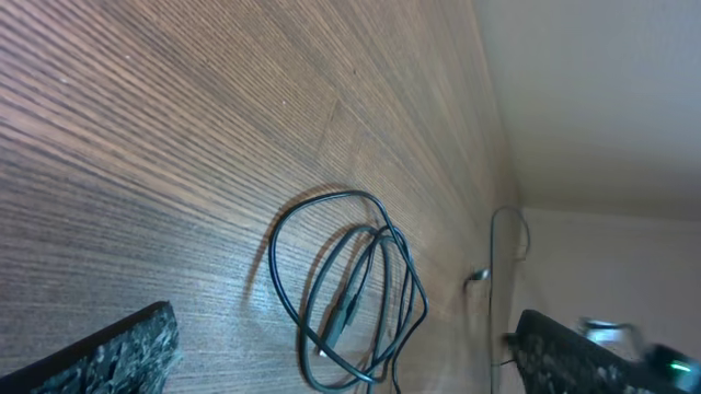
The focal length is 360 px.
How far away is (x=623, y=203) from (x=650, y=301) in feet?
0.788

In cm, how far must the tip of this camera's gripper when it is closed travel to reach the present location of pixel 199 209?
8.2

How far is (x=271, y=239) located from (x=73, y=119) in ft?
0.311

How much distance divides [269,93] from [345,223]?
0.099 metres

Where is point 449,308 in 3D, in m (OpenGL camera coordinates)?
(0.126, -0.141, -0.453)

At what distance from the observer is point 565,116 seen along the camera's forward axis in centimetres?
62.7

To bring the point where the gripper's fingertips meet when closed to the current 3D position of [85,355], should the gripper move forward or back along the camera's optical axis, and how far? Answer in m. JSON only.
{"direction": "back", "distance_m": 0.032}

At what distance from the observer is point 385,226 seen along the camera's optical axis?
0.278 m

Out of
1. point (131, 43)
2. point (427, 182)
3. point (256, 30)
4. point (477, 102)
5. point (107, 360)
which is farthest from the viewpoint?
point (477, 102)

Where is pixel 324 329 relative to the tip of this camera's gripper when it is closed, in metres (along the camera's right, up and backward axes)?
(-0.016, -0.049, -0.127)

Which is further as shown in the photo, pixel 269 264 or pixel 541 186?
pixel 541 186

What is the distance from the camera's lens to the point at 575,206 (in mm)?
936

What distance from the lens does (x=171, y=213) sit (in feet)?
0.436

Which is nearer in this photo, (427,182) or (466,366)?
(427,182)

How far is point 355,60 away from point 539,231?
0.956 m

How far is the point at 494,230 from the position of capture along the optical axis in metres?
0.676

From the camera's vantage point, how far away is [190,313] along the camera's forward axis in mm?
142

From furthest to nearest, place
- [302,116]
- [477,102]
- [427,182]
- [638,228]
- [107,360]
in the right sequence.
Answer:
[638,228], [477,102], [427,182], [302,116], [107,360]

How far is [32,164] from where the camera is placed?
98 mm

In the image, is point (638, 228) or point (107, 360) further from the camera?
point (638, 228)

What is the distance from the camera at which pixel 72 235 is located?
107mm

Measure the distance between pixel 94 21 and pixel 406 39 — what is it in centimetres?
23.9

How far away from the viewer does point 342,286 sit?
23.6 cm

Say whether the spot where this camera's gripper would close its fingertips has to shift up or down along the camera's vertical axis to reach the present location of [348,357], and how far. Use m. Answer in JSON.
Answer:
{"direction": "down", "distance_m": 0.079}

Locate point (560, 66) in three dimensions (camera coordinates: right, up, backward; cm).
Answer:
(31.0, 19.6, -52.3)

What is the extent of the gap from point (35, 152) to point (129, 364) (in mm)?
67

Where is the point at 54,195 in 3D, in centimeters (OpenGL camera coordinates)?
(-8.6, 0.1, -10.2)
